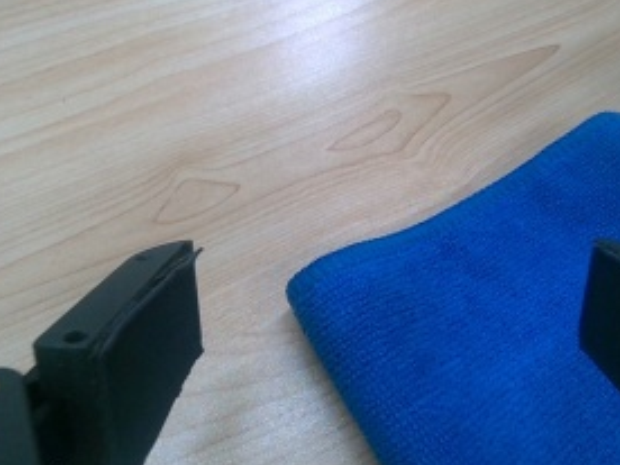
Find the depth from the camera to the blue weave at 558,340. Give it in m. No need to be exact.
about 0.14 m
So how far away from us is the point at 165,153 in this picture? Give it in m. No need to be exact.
about 0.18 m
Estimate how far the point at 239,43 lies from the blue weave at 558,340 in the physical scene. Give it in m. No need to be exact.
about 0.17 m
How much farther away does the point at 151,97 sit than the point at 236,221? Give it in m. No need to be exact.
about 0.03 m
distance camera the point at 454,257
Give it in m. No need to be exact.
about 0.15 m
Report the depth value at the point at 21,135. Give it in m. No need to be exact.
about 0.18 m
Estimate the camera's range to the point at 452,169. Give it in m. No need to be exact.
about 0.19 m
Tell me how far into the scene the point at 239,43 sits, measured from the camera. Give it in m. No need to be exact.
about 0.22 m
